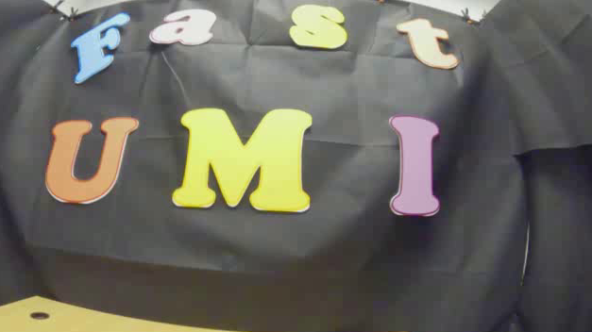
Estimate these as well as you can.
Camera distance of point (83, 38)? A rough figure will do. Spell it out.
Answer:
Ninety centimetres
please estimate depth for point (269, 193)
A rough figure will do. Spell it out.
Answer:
Seventy-five centimetres
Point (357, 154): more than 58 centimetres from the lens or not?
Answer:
Yes
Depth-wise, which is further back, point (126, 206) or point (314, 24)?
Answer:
Point (314, 24)
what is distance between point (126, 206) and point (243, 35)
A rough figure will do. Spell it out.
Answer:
Seventy-two centimetres
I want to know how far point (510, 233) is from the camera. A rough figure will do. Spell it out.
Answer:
Seventy-two centimetres
